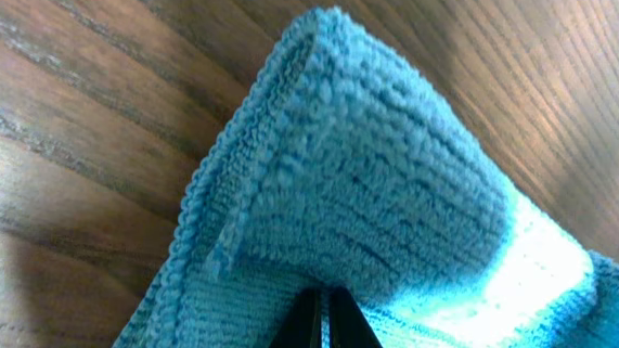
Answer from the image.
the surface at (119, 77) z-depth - 2.7 inches
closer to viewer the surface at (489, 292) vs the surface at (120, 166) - The surface at (120, 166)
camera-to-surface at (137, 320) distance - 3.1 inches
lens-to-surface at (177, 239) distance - 3.0 inches
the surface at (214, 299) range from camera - 3.1 inches
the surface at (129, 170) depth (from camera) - 2.8 inches
